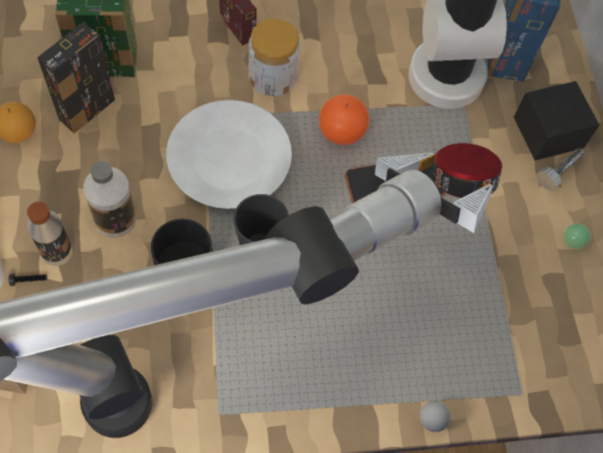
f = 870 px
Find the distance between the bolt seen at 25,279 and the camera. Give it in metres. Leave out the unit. 1.30
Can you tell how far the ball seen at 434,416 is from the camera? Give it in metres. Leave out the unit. 1.22
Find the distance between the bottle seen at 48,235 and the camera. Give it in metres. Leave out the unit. 1.24
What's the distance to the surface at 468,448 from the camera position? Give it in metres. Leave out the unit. 2.17
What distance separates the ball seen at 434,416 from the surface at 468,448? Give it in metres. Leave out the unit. 1.02
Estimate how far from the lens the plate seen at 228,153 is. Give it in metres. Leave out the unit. 1.42
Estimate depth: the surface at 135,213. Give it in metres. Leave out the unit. 1.35
